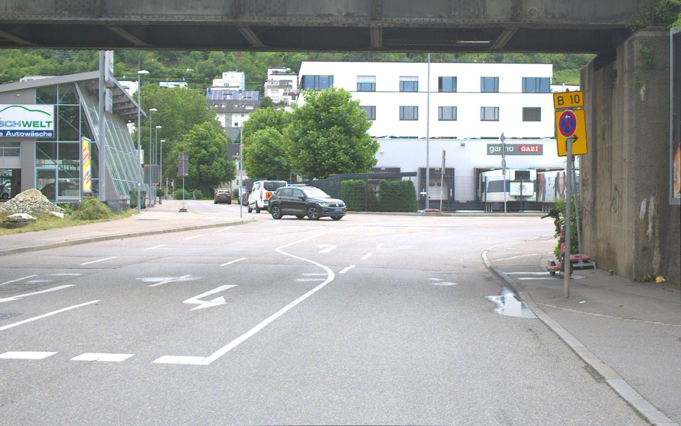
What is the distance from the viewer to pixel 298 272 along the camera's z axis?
80.5 ft

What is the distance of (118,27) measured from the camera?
2238 centimetres

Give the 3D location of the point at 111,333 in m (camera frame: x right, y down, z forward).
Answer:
(-2.47, 1.35, 13.23)

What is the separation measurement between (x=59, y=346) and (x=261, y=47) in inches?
543

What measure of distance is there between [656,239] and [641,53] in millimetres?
3160

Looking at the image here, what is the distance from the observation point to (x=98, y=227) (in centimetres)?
4307

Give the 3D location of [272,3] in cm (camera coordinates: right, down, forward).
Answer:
(-116, -358, 2138)

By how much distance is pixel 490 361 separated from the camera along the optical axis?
11.7 m

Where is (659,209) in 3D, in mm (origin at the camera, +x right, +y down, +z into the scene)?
(5388, 21, 20361)

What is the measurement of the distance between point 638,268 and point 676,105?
2808 mm

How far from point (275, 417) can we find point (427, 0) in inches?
542

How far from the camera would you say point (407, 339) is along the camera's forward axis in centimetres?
1336

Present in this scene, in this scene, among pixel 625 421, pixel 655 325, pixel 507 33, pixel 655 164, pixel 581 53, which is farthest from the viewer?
pixel 581 53

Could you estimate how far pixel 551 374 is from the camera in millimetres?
10906

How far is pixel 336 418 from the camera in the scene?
8548mm

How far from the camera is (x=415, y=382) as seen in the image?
10.3 m

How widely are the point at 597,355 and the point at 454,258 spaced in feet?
64.2

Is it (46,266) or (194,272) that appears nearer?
(194,272)

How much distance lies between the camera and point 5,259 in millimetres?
28606

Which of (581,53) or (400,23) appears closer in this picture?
(400,23)

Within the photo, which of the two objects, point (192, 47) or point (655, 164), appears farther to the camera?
point (192, 47)

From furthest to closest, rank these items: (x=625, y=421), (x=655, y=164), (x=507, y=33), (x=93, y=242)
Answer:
(x=93, y=242), (x=507, y=33), (x=655, y=164), (x=625, y=421)

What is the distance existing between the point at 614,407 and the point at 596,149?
1505cm
